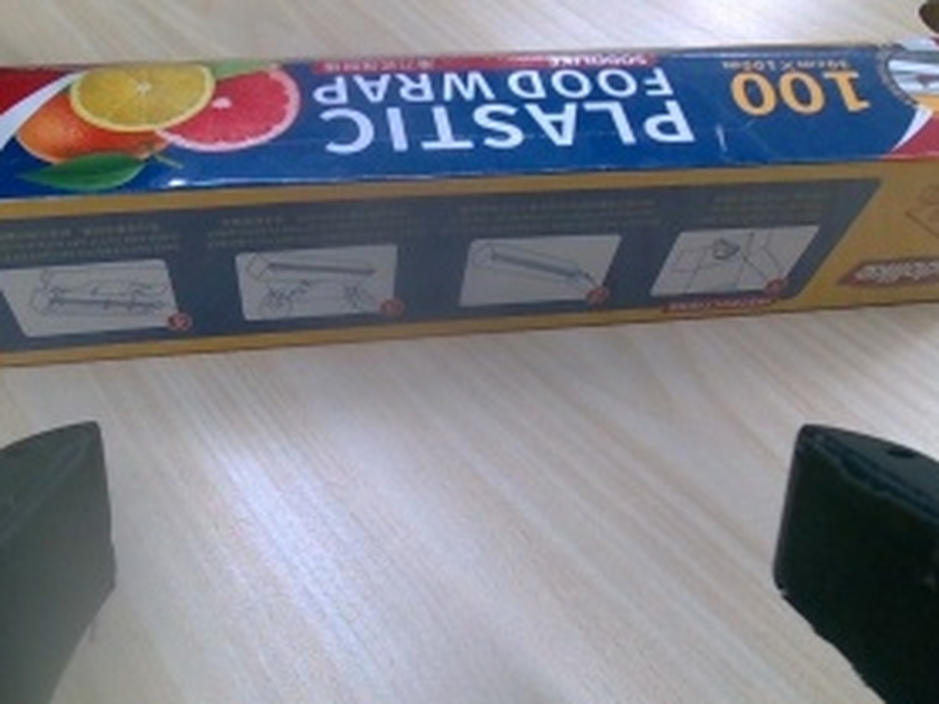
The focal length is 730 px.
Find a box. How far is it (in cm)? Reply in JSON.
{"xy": [338, 186], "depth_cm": 15.2}
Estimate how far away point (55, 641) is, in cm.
7.5
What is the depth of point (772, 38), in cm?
29.8
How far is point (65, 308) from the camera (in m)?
0.170
